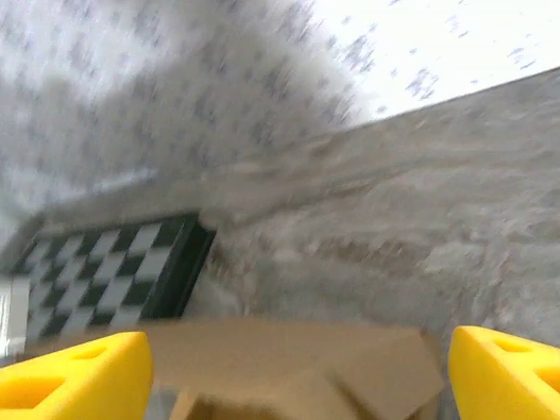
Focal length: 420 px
whats closer to the camera point x=489, y=364 or point x=233, y=312
point x=489, y=364
How much deeper does point x=55, y=188 sit in the image than point x=547, y=309?
0.468 m
In this photo, does point x=307, y=228 lie less than 0.2 m from the point the shot was taken from?
no
From the camera, how far is point x=521, y=155?
0.404 m
Estimate how far from the lens point x=316, y=249 is.
0.455 m
